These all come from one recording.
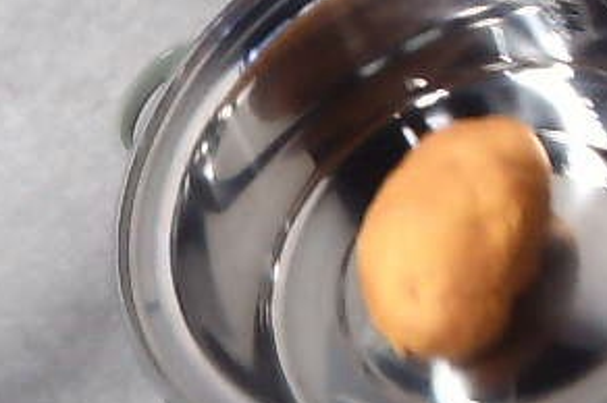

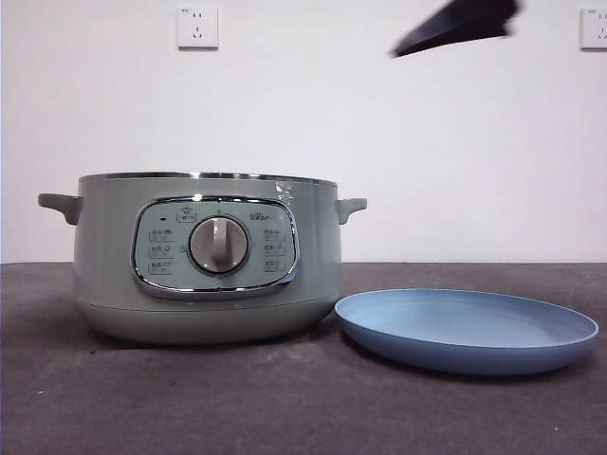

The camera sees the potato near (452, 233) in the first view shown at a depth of 32.2 centimetres.
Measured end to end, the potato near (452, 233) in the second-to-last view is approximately 9.2 centimetres.
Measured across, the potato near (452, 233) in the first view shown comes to 6.6 centimetres.
